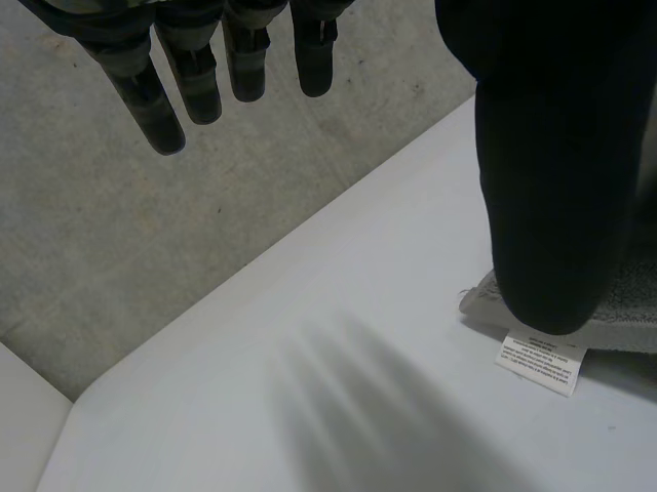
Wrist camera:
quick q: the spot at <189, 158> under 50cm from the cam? no
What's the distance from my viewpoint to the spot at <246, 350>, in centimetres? 41cm
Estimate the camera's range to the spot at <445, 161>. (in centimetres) 55cm
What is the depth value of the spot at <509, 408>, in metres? 0.20m
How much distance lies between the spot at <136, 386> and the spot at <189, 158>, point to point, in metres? 0.33m
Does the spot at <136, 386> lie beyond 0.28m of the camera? yes
